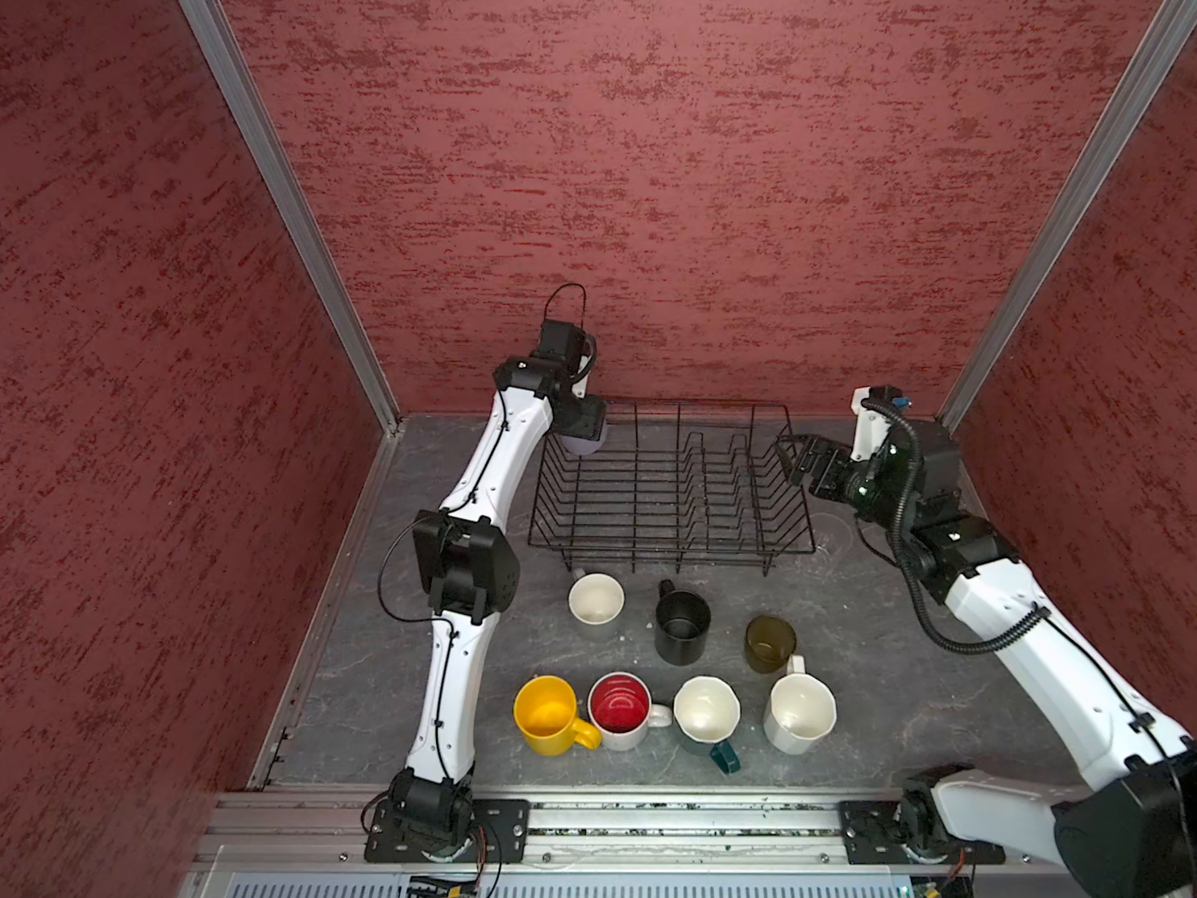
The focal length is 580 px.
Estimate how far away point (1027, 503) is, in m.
1.037
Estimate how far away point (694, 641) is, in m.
0.865
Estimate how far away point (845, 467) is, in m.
0.684
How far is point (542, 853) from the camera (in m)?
0.737
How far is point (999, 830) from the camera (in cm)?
56.9
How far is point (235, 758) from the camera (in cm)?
80.6
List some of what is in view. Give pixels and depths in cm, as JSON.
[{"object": "white mug green handle", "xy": [708, 708], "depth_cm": 82.5}, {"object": "black mug", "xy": [682, 618], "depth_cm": 91.3}, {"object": "yellow mug", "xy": [546, 708], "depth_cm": 84.0}, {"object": "aluminium front rail", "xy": [569, 827], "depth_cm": 76.5}, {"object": "white mug red inside", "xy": [621, 706], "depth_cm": 85.6}, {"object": "white mug grey outside", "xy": [593, 597], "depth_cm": 90.9}]
